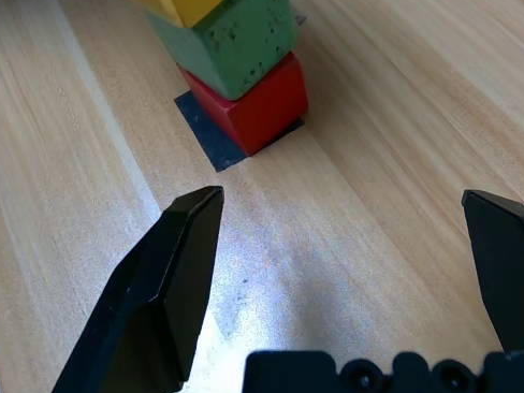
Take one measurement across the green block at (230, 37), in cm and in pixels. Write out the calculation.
Physical size ≈ 5.3 cm
Endpoints: (176, 62), (292, 11)
Size in the image = sqrt((292 - 176)^2 + (62 - 11)^2) = 127 px
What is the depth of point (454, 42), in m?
0.22
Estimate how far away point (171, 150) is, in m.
0.21
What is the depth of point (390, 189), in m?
0.19
